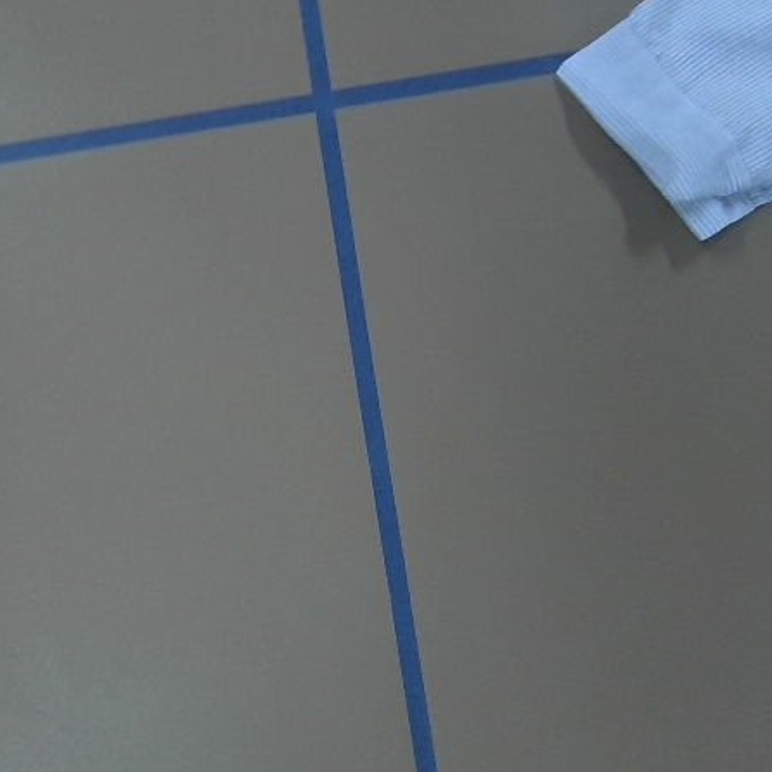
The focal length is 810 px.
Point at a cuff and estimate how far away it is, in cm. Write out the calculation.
Position in the image: (684, 149)
Opposite edges: (592, 45), (740, 217)
Span in the image = √((740 − 592)² + (217 − 45)²) = 227 px
Real span ≈ 11.3 cm
Distance = focal length × real span / span in the image = 810 × 11.3 / 227 = 40.3 cm
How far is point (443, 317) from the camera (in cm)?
40.6
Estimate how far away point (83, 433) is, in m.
0.409
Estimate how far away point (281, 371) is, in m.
0.408
